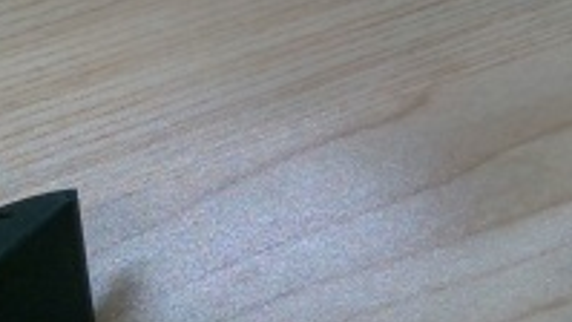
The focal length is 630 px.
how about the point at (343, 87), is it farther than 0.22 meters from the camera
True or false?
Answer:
false
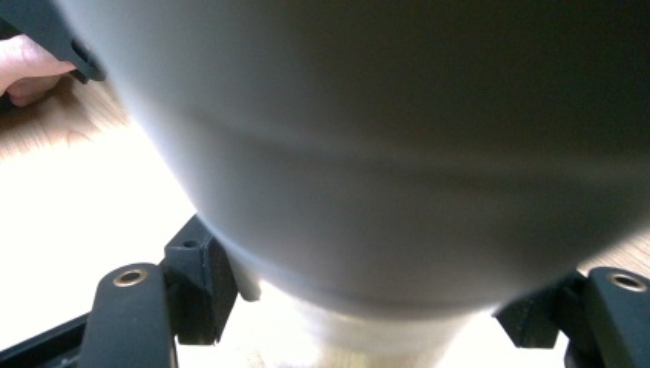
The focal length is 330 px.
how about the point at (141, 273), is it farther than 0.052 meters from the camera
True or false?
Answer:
true
